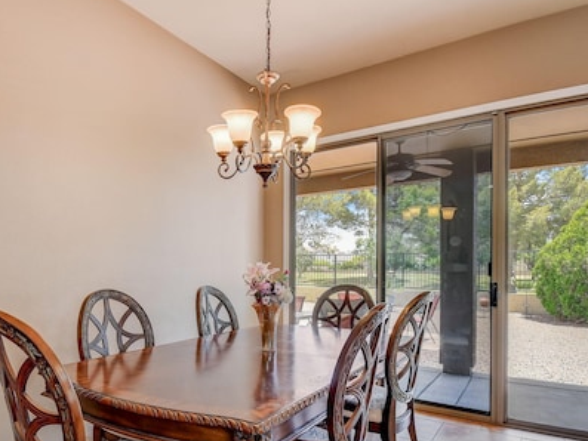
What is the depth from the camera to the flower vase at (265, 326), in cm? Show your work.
Opposite edges: (266, 302), (264, 351)
Actual size across the view ≈ 25.0 cm
Size in pixels = √((266 - 264)² + (351 - 302)²) = 49 px
Focal length ≈ 430 px
Depth = focal length · actual size / size in pixels = 430 · 25.0 / 49 = 219.4 cm
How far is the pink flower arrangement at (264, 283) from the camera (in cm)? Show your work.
Opposite edges: (244, 282), (288, 282)
Actual size across the view ≈ 21.8 cm
Size in pixels = 288 - 244 = 44 px
Depth = focal length · actual size / size in pixels = 430 · 21.8 / 44 = 213.0 cm
